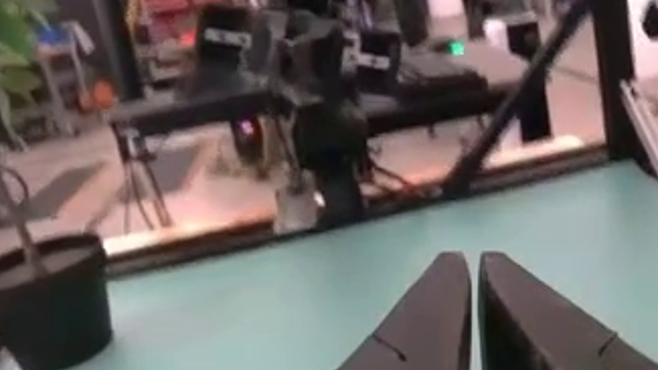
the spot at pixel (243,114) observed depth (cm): 119.4
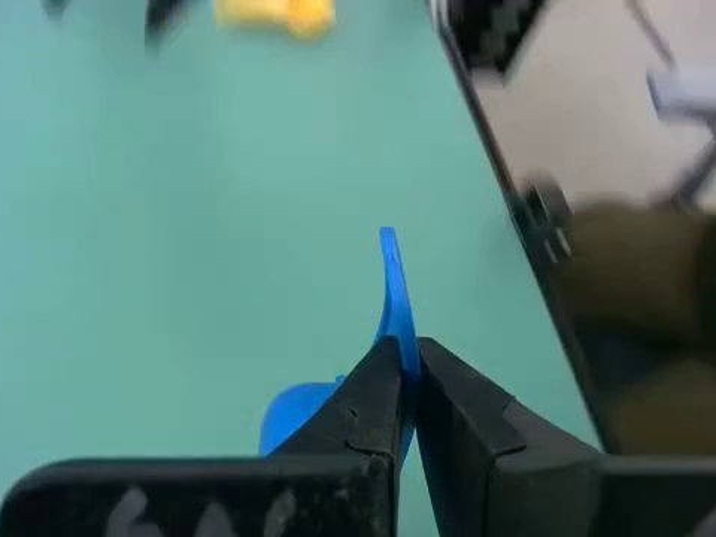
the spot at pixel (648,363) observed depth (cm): 72.5
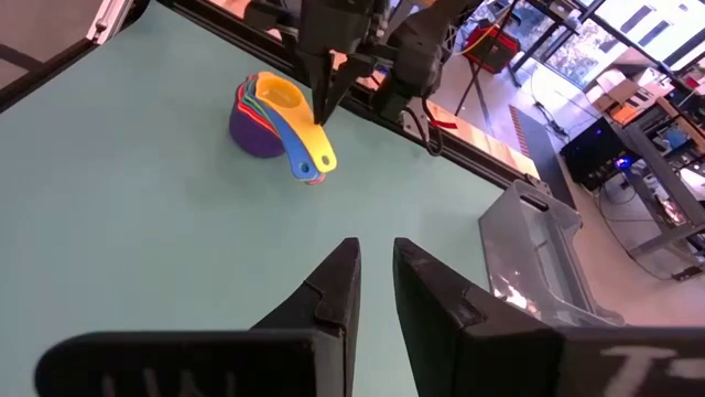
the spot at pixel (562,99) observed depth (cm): 393.3
